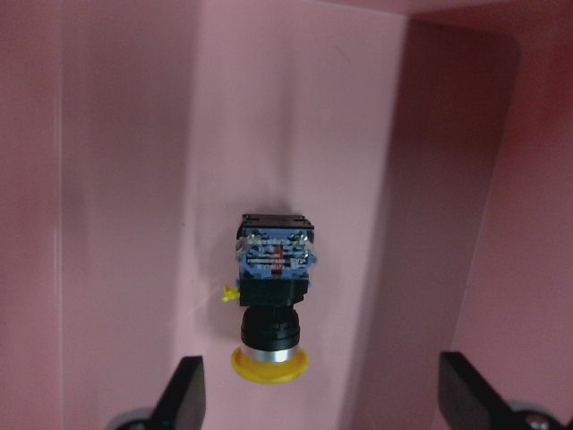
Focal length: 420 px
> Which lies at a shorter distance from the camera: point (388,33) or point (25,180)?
Point (25,180).
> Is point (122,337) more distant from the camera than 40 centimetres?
Nope.
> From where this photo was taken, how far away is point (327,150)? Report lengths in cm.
21 centimetres.
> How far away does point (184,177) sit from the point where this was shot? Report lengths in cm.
20 centimetres.
